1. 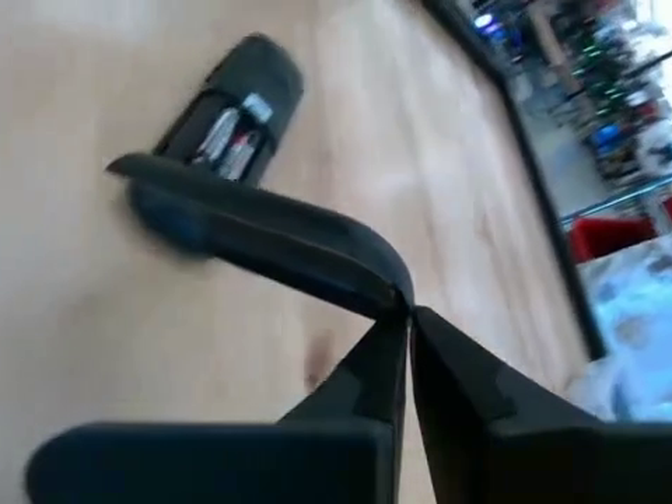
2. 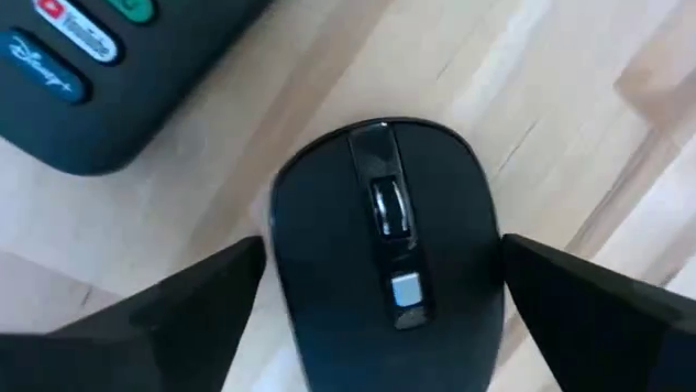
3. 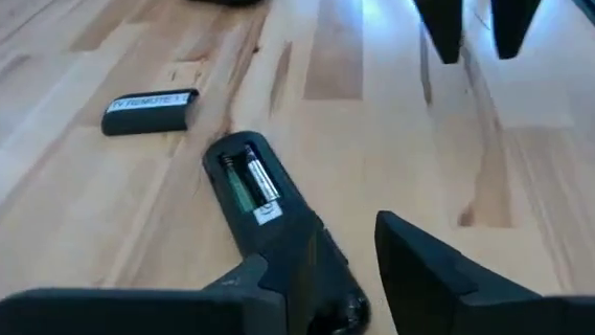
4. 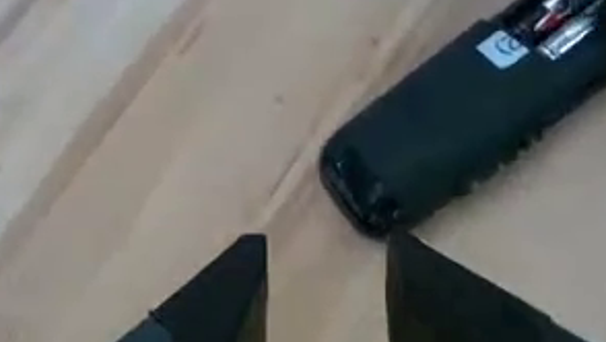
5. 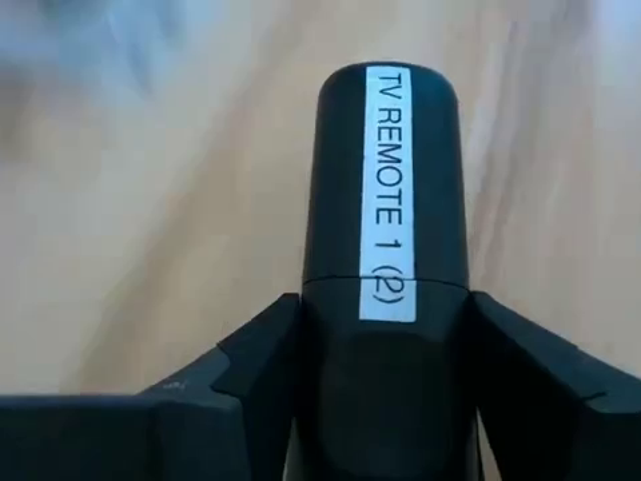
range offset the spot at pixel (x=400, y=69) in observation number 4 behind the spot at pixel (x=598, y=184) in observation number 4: 4 cm
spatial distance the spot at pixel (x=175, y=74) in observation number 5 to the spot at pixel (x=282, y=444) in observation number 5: 22 cm
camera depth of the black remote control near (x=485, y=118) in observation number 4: 20 cm
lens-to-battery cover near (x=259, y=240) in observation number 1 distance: 11 cm
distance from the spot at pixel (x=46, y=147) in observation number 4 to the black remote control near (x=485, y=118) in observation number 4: 19 cm
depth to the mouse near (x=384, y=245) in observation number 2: 9 cm
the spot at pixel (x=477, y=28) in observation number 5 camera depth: 22 cm
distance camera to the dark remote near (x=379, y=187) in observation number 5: 10 cm
